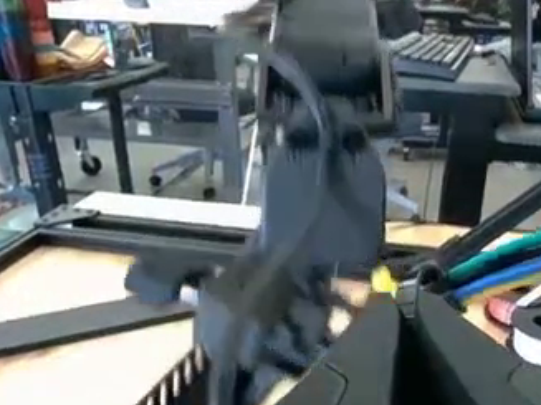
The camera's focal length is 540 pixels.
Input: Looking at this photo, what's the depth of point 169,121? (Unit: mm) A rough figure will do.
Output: 2857mm.
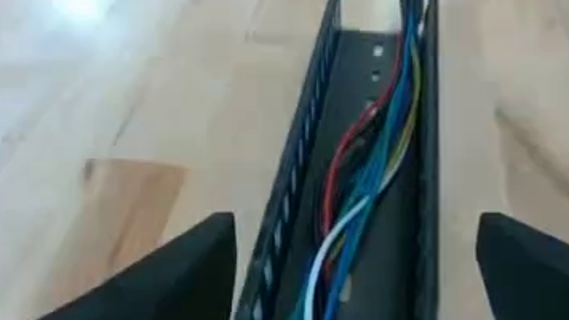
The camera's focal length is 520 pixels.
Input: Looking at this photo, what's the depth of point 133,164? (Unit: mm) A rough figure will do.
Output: 243mm.
